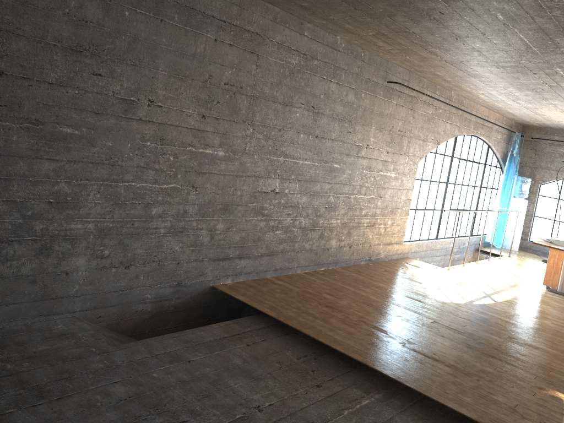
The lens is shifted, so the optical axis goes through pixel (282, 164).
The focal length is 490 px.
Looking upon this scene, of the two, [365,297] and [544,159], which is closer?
[365,297]

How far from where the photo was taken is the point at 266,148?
14.8ft

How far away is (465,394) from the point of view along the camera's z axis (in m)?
3.05

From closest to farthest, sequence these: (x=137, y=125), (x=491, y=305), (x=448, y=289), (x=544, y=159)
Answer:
(x=137, y=125) < (x=491, y=305) < (x=448, y=289) < (x=544, y=159)

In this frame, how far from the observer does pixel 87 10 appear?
3.09 metres

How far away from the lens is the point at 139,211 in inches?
142

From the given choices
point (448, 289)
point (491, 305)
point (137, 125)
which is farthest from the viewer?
point (448, 289)

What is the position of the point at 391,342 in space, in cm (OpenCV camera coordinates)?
(83, 135, 369)

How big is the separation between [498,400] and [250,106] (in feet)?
9.35

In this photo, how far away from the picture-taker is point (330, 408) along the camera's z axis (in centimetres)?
275

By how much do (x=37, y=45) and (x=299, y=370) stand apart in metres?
2.59

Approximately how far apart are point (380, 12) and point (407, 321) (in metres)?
2.63

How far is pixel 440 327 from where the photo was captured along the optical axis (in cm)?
422

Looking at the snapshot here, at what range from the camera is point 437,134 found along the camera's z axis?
7118mm

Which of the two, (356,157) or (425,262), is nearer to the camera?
(356,157)

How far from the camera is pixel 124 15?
328 cm

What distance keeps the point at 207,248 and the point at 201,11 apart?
76.8 inches

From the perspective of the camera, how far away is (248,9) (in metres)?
4.07

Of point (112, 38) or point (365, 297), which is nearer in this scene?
point (112, 38)

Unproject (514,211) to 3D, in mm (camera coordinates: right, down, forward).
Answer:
(4176, 845, 8744)

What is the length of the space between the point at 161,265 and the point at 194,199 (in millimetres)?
583

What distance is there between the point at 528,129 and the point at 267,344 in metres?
8.52

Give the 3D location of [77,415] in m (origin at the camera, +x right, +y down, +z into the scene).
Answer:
(-0.97, 1.19, 2.30)
